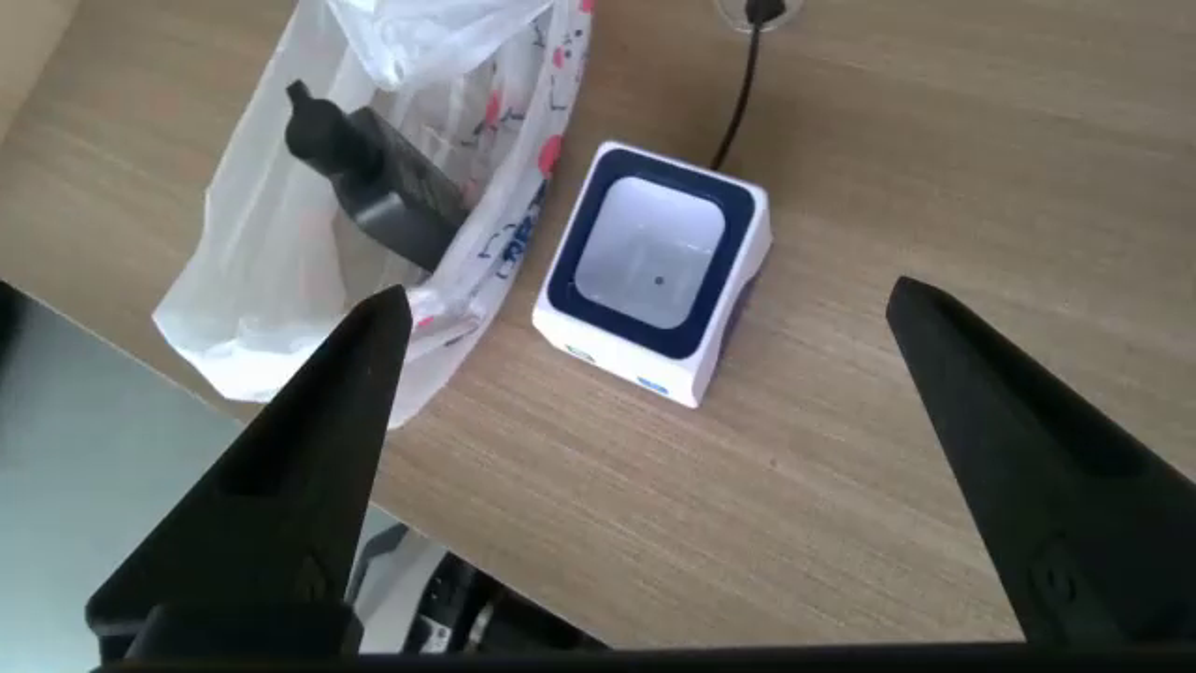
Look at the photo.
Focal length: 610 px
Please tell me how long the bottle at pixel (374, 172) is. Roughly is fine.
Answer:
0.11 m
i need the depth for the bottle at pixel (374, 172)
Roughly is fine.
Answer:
0.31 m
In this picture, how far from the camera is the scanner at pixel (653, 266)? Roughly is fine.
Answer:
0.31 m
